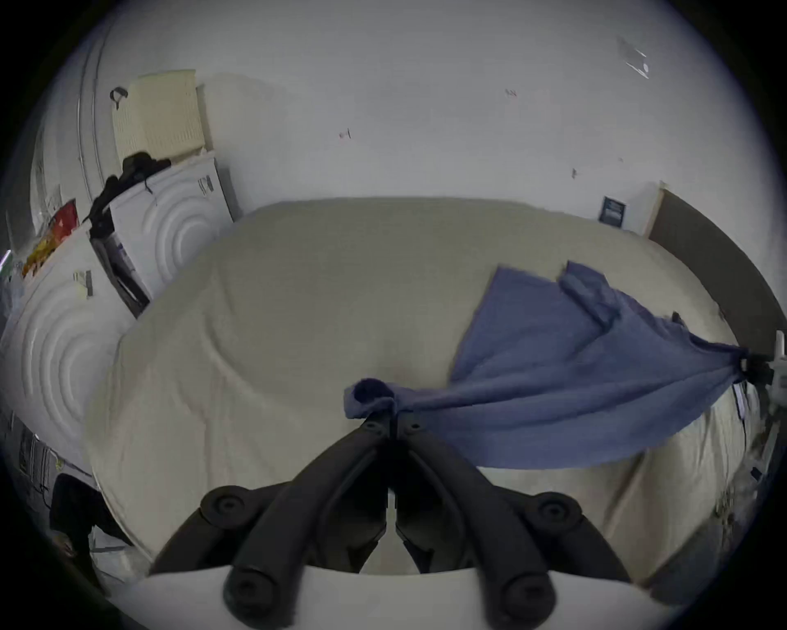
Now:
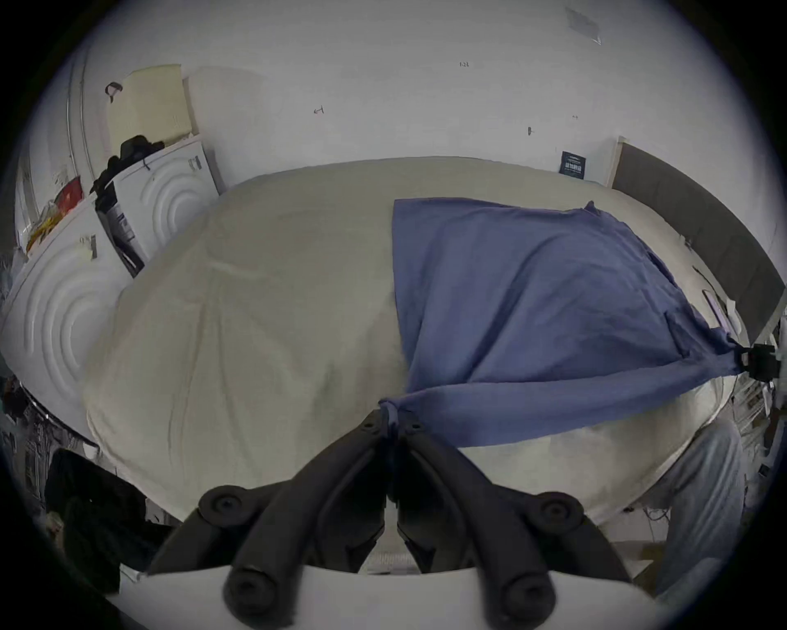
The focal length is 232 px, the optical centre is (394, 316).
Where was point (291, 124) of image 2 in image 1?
[314, 148]
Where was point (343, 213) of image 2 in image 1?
[372, 305]
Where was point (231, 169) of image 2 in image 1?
[248, 192]
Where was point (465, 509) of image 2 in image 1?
on the gripper
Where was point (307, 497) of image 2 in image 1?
on the gripper
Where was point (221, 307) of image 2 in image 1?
[229, 440]
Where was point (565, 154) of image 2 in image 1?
[606, 200]
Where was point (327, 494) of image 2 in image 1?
on the gripper
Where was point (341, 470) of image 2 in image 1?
on the gripper
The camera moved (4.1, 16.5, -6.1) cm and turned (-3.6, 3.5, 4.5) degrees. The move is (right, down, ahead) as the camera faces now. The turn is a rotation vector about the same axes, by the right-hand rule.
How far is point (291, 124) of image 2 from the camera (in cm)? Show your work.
Match in image 1: (314, 148)
Lens distortion: too large to triangulate
Estimated depth ≈ 76.9 cm
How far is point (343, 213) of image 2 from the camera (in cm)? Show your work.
Match in image 1: (372, 305)
Lens distortion: too large to triangulate
Estimated depth ≈ 42.0 cm
